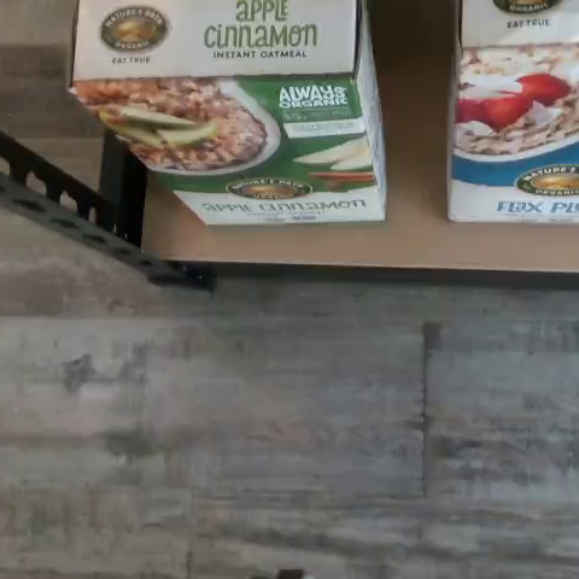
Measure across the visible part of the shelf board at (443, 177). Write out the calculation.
Actual size ≈ 15.1 cm
Edges: (440, 268), (447, 58)
Apparent size = sqrt((447 - 440)^2 + (268 - 58)^2) = 210 px
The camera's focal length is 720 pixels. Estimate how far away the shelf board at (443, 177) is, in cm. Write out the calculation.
Distance from the camera = focal length * actual size / apparent size = 720 * 15.1 / 210 = 51.8 cm
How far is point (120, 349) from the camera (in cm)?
58.9
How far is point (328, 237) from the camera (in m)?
0.501
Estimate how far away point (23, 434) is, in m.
0.587
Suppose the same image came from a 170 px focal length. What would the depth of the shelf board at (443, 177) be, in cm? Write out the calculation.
Distance from the camera = focal length * actual size / apparent size = 170 * 15.1 / 210 = 12.2 cm
